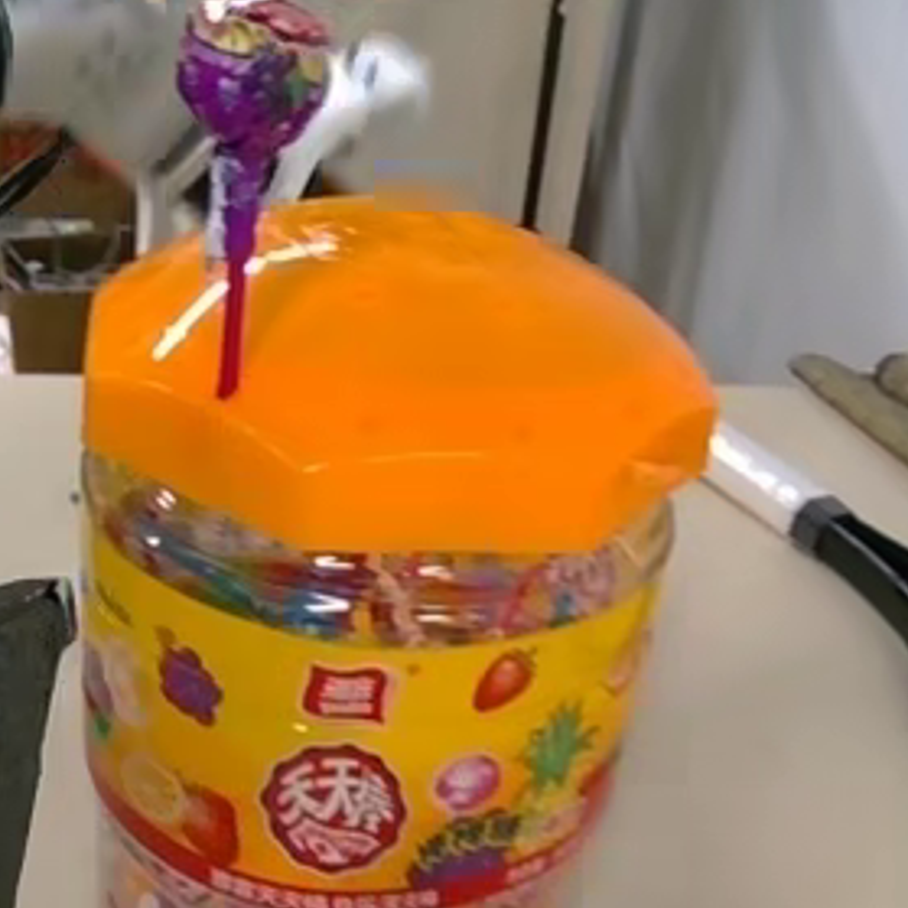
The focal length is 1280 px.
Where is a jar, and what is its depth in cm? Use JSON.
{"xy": [366, 652], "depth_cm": 25.4}
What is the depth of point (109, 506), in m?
0.267
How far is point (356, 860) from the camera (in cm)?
28.0
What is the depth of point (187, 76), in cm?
20.9
